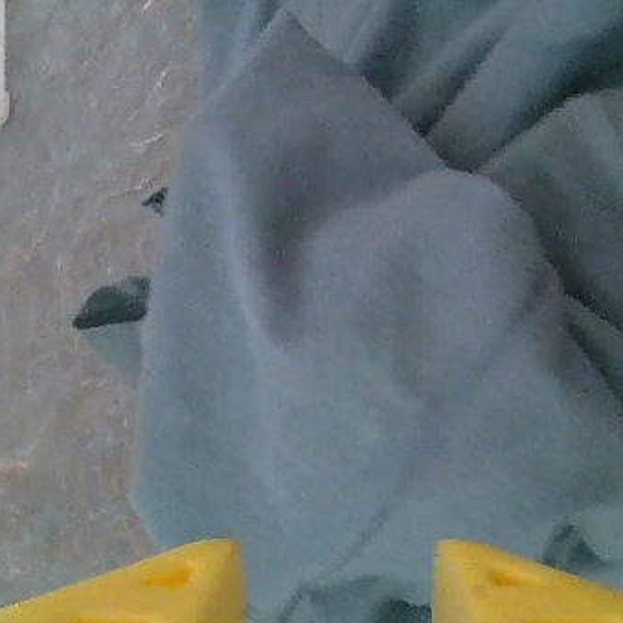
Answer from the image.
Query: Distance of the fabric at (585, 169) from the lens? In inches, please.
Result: 6.2
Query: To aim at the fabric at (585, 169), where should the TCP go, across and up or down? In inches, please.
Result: right 2.1; up 1.2
